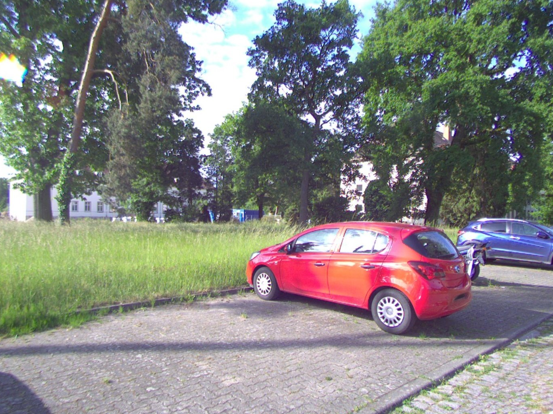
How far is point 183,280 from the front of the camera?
24.9ft

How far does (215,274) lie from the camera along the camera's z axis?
8.04m

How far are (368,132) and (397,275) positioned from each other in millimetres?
23436

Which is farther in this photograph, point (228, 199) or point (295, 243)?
point (228, 199)

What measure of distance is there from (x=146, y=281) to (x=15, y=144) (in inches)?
896

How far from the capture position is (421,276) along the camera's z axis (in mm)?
5462

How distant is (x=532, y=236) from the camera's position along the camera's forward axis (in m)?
13.6

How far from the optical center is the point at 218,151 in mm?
51900

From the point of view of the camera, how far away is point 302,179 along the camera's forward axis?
3189cm

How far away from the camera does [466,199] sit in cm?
5043

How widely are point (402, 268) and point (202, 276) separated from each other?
389 centimetres

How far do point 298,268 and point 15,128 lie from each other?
82.7 ft

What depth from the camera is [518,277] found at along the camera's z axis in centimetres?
1120

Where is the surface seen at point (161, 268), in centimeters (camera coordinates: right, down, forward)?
(-237, 122, 800)

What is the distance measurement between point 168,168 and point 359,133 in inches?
1374

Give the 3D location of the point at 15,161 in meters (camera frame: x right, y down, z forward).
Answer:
(-16.50, -2.76, 24.02)

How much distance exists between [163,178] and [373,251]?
49.4m

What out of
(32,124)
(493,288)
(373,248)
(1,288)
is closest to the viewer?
(1,288)

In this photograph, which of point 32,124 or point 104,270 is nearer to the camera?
point 104,270

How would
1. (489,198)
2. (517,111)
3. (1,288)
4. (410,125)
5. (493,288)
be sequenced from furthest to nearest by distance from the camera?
(489,198), (410,125), (517,111), (493,288), (1,288)

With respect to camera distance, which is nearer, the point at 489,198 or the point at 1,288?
the point at 1,288

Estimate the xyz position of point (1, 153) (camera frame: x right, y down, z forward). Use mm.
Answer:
(-18533, -3474, 25493)

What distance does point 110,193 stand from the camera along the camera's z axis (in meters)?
21.3
